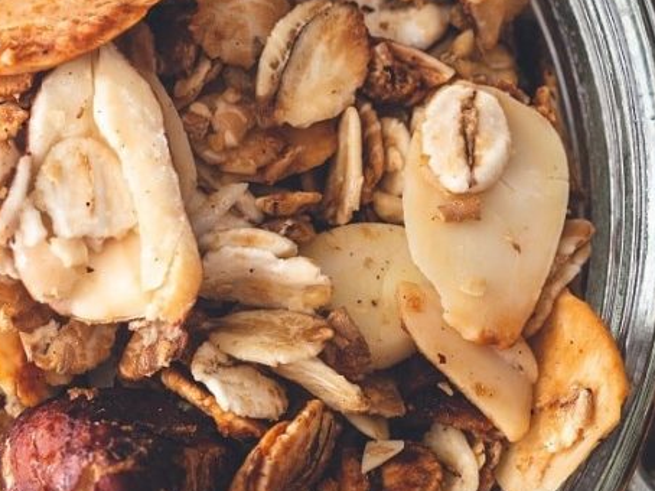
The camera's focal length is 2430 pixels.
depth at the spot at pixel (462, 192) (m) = 0.152
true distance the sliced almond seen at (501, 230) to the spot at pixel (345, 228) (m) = 0.010
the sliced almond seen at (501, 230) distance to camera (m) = 0.154
